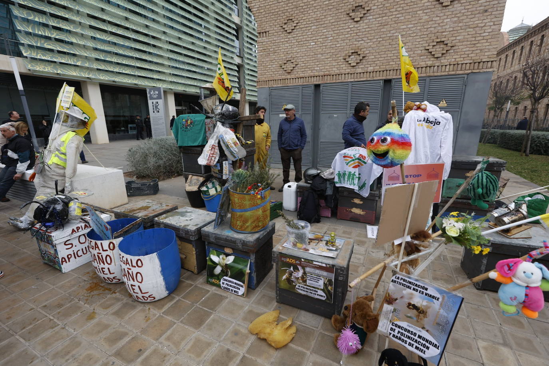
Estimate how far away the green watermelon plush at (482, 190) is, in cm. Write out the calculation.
Endpoints: (493, 174), (472, 205)
Real size ≈ 33.8 cm
Apparent size = √((493 - 472)² + (205 - 174)²) = 37 px
Focal length ≈ 240 px
Distance from the camera = focal length × real size / apparent size = 240 × 33.8 / 37 = 219.2 cm
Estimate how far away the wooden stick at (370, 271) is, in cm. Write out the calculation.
Endpoints: (349, 286), (393, 256)
Real size ≈ 38.6 cm
Apparent size = √((393 - 349)² + (286 - 256)²) = 53 px
Distance from the camera = focal length × real size / apparent size = 240 × 38.6 / 53 = 174.8 cm
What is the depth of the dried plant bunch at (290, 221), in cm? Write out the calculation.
Endpoints: (276, 210), (300, 229)
Real size ≈ 30.5 cm
Apparent size = √((300 - 276)² + (229 - 210)²) = 31 px
Distance from the camera = focal length × real size / apparent size = 240 × 30.5 / 31 = 236.1 cm
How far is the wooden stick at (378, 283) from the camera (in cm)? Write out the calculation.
Endpoints: (385, 265), (371, 307)
Real size ≈ 37.2 cm
Apparent size = √((385 - 371)² + (307 - 265)²) = 44 px
Distance from the camera = focal length × real size / apparent size = 240 × 37.2 / 44 = 202.9 cm
